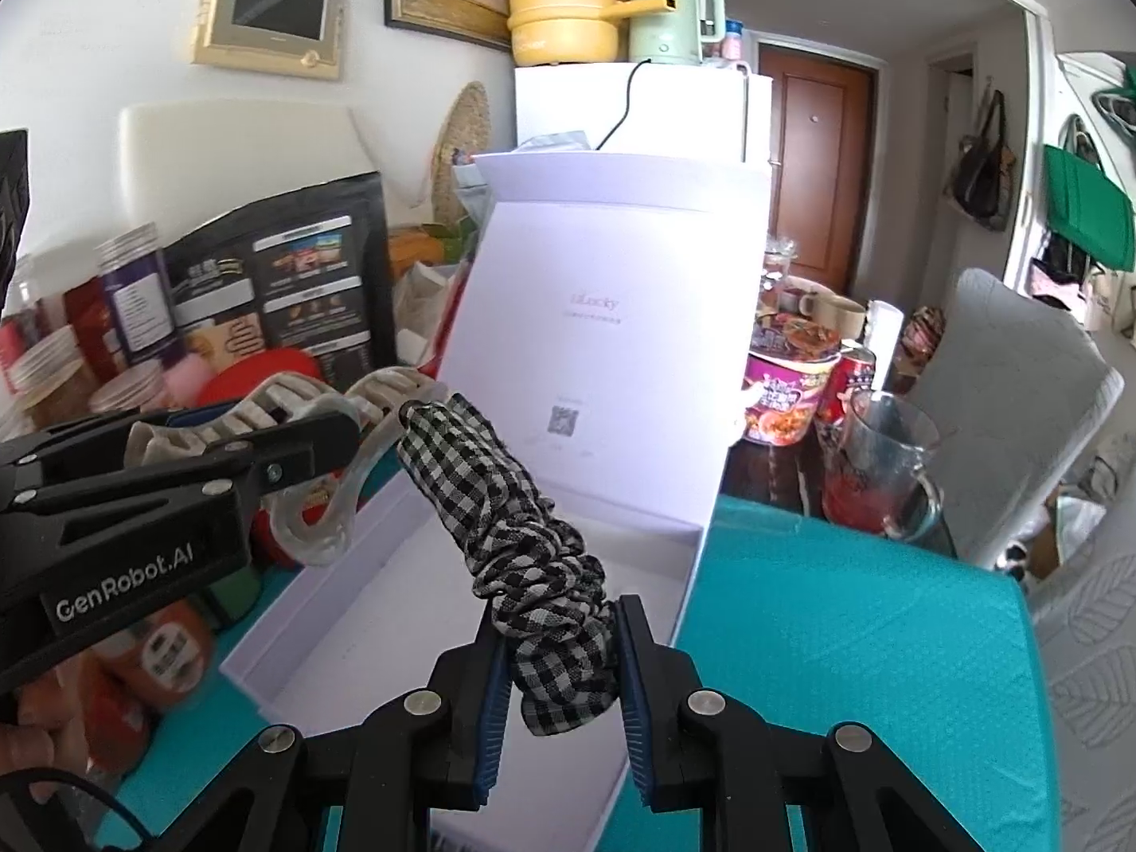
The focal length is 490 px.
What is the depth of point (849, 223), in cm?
285.0
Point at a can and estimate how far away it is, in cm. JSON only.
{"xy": [855, 372], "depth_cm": 45.0}
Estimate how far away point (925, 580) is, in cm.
29.6
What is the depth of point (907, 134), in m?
1.86
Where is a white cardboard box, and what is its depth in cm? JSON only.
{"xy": [607, 303], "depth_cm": 32.3}
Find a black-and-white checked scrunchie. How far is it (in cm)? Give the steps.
Pixel: (528, 562)
Opposite edges: (472, 575), (572, 527)
Span in pixels = √((572 − 472)² + (575 − 527)²) = 111 px
Physical span ≈ 2.5 cm
Distance from the camera = focal length × physical span / span in pixels = 490 × 2.5 / 111 = 11.0 cm
